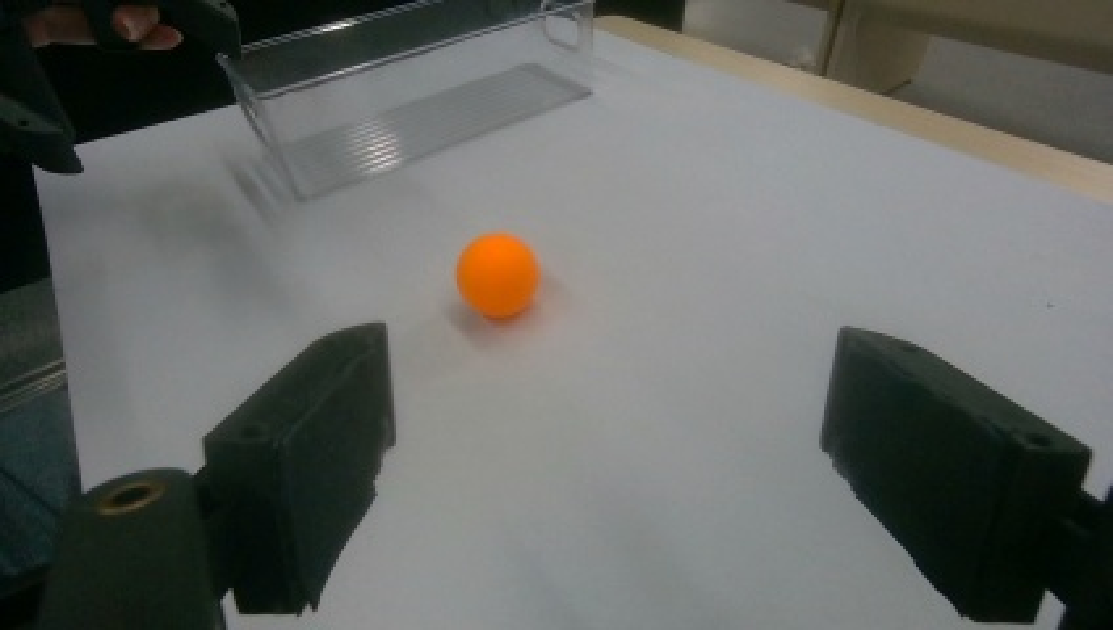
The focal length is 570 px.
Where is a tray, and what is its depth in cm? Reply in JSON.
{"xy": [408, 101], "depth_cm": 38.6}
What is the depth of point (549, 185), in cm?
37.7
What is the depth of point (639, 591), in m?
0.189
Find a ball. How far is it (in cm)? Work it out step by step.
Location: (500, 276)
Opposite edges: (497, 232), (497, 321)
Size in the image = 321 - 232 = 89 px
Actual size ~ 4.2 cm
Depth = focal length * actual size / size in the image = 570 * 4.2 / 89 = 26.9 cm
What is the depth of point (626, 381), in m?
0.255
